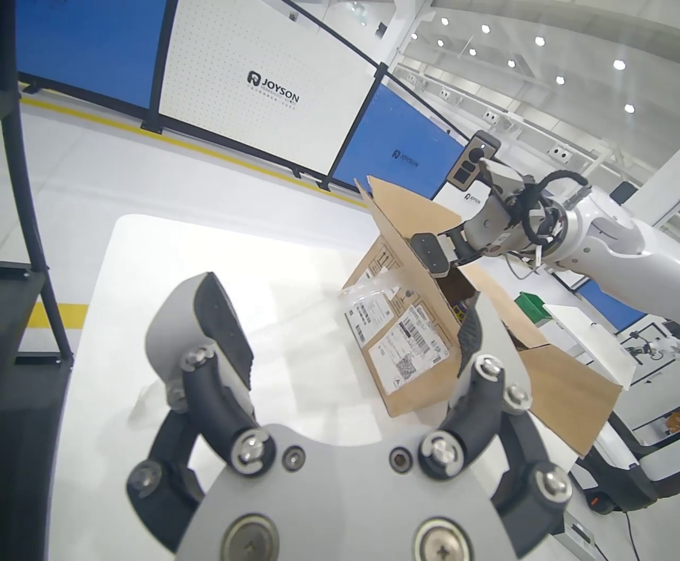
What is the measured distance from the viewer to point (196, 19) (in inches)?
57.49

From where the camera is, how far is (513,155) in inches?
219.13

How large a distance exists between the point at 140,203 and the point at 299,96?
146.9cm

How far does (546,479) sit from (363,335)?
36.8cm

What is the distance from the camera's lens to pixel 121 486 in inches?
7.58

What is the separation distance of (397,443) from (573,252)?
1.189ft

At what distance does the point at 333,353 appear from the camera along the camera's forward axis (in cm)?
40.3

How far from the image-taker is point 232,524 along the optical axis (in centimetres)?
4.9

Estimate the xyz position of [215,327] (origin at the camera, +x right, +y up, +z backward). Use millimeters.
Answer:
(-45, -16, -86)

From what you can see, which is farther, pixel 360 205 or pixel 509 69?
pixel 509 69

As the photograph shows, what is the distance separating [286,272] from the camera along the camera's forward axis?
0.479 m

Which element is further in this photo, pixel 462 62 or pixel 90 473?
pixel 462 62

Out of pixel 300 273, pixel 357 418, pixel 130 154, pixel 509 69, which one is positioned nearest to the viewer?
pixel 357 418

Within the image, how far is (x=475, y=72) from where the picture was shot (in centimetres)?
573.0

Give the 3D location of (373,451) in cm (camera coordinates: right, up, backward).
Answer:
(0.6, -4.2, -6.2)

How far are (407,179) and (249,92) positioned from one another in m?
1.839

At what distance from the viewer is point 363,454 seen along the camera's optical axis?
6.1 cm

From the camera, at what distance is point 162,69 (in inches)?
62.41

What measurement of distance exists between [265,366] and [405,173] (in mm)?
2987

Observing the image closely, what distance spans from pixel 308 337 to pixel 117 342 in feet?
0.770

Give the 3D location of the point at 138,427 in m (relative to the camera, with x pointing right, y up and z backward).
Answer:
(-0.196, -0.138, -0.225)

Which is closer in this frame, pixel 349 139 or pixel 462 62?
pixel 349 139

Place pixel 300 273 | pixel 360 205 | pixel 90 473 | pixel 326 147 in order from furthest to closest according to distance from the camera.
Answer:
pixel 360 205
pixel 326 147
pixel 300 273
pixel 90 473
